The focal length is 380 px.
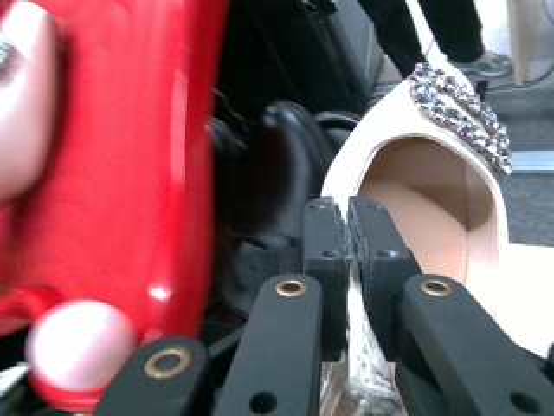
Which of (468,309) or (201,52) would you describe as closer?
(468,309)

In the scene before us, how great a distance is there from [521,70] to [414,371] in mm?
1643

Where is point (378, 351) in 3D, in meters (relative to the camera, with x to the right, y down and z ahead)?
(0.022, 0.031, 0.079)

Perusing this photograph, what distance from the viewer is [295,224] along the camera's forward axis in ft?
0.959

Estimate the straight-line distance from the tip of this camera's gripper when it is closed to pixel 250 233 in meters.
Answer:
0.196

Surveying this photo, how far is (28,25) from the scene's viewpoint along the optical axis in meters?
0.243

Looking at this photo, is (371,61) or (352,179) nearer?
(352,179)

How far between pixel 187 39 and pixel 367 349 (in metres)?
0.162

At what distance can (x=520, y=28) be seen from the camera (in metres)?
1.248

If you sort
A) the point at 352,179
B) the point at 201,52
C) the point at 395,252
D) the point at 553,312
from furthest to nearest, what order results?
the point at 553,312 > the point at 201,52 > the point at 352,179 > the point at 395,252

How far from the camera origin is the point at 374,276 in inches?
3.03

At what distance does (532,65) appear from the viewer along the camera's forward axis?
1362 millimetres

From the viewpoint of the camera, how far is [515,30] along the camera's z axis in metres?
1.248

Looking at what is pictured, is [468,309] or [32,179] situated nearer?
[468,309]

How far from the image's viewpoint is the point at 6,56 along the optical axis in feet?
0.765

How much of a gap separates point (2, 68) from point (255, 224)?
186 mm

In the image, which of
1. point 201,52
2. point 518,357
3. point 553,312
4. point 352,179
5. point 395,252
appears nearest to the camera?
point 518,357

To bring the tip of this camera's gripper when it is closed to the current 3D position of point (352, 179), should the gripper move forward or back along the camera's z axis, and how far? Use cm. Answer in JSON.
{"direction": "forward", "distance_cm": 2.5}

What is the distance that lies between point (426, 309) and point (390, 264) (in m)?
0.014

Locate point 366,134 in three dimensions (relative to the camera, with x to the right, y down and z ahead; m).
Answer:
(0.035, -0.029, 0.145)

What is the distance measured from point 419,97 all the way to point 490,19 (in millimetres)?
1903

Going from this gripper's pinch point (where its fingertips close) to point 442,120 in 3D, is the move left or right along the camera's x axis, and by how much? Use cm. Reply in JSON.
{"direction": "right", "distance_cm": 4.5}

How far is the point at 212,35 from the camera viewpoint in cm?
18.7

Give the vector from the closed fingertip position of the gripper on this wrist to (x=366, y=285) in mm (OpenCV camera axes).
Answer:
(1, 8, -30)

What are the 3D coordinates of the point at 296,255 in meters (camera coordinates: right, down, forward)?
(0.016, 0.035, 0.279)

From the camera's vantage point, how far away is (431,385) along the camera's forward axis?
0.065 metres
